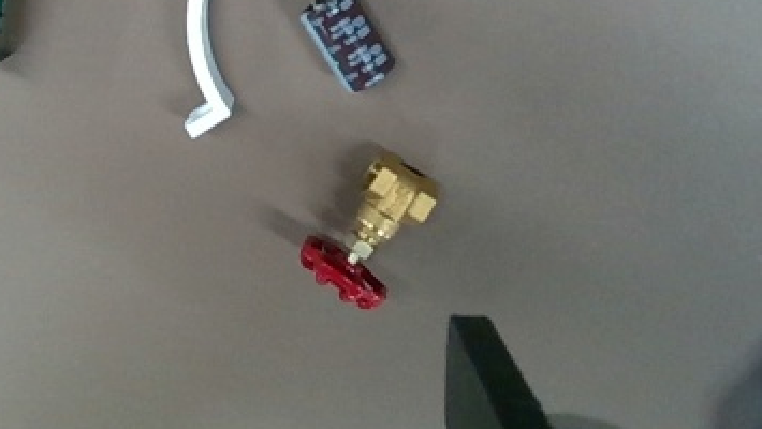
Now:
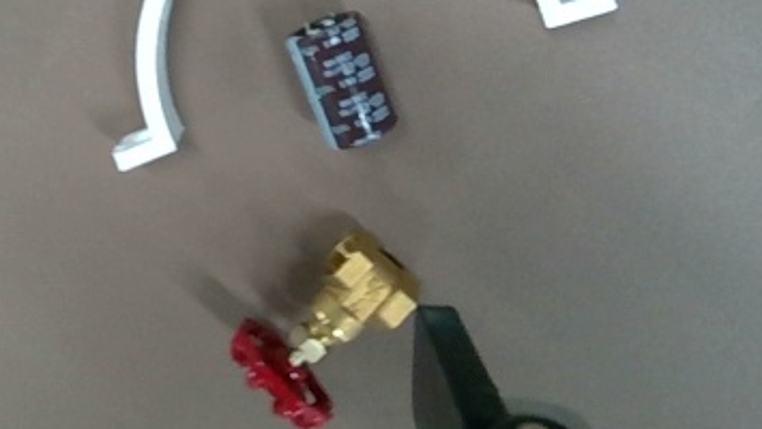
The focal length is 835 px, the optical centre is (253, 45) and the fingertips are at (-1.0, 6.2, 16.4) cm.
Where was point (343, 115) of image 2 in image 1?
[352, 65]
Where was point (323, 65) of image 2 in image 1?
[329, 30]
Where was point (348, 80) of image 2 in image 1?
[351, 38]
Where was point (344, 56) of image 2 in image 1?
[344, 21]
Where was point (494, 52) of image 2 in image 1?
out of view
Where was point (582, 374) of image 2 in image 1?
[582, 233]
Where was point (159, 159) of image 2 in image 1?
[219, 124]
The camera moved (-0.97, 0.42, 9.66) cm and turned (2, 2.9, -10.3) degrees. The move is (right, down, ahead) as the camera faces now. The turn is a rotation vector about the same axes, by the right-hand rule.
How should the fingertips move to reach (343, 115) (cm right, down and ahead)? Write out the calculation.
Same point in image 1: (352, 65)
Lens distortion: small
Corrected for the turn = (352, 65) rotated by (-2, -2.9, 10.3) degrees = (302, 107)
Parallax in x = 302 - 343 = -41 px
Pixels from centre = 302 - 253 = 49 px
Depth = (focal length · move right - pixels from centre · move ahead) / parallax = (835 · (-0.97) - 49 · 9.66) / (-41) = (-809.95 - 473.34) / (-41) = -1283.29 / (-41) = 31.3 cm
Right of the camera = (x - centre x) · depth / focal length = (343 - 253) · 31.3 / 835 = 3.4 cm
Down from the camera = (y - centre y) · depth / focal length = (115 - 45) · 31.3 / 835 = 2.6 cm
From the fingertips = (right, down, depth) - fingertips = (3.4, 2.6, 31.3) - (-1.0, 6.2, 16.4) = (4.4, -3.6, 14.9) cm
Between the fingers? no
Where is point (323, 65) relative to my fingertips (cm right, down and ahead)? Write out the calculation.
Same point in image 1: (329, 30)
Lens distortion: small
Corrected for the turn = (329, 30) rotated by (-2, -2.9, 10.3) degrees = (286, 69)
Parallax in x = 286 - 323 = -37 px
Pixels from centre = 286 - 253 = 33 px
Depth = (focal length · move right - pixels from centre · move ahead) / parallax = (835 · (-0.97) - 33 · 9.66) / (-37) = (-809.95 - 318.78) / (-37) = -1128.73 / (-37) = 30.5 cm
Right of the camera = (x - centre x) · depth / focal length = (323 - 253) · 30.5 / 835 = 2.6 cm
Down from the camera = (y - centre y) · depth / focal length = (65 - 45) · 30.5 / 835 = 0.7 cm
From the fingertips = (right, down, depth) - fingertips = (2.6, 0.7, 30.5) - (-1.0, 6.2, 16.4) = (3.6, -5.5, 14.1) cm
Between the fingers? no
